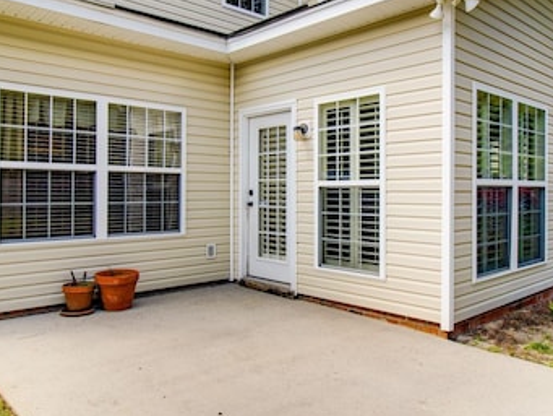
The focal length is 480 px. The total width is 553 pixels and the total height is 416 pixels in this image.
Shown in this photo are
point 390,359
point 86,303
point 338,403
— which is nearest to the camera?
point 338,403

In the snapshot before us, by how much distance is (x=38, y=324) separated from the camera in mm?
4482

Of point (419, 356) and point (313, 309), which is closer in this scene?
point (419, 356)

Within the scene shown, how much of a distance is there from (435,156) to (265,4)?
4.59m

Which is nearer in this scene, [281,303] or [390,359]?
[390,359]

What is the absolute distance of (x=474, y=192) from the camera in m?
4.34

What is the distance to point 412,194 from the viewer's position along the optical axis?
14.1 feet

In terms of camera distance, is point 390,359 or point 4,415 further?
point 390,359

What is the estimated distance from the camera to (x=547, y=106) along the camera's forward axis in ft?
18.6

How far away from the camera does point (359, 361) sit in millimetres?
3459

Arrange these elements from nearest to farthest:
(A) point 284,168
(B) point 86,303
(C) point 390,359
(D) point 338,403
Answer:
(D) point 338,403
(C) point 390,359
(B) point 86,303
(A) point 284,168

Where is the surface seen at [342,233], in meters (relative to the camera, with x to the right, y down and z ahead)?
(0.71, 0.26, 4.97)

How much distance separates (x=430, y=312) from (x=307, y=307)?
1.34 metres

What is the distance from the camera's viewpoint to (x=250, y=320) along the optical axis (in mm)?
4504

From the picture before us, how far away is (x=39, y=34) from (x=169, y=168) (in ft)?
6.26

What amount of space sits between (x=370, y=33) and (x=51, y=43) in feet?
10.6

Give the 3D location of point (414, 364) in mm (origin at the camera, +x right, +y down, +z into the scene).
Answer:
(995, 1118, 3395)

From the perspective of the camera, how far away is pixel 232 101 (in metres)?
6.25

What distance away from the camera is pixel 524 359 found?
3.65 metres

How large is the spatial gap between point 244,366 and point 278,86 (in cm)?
340

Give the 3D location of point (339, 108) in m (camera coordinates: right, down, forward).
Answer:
(0.68, -1.05, 4.97)

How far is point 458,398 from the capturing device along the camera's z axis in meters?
2.83

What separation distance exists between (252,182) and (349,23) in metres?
2.37
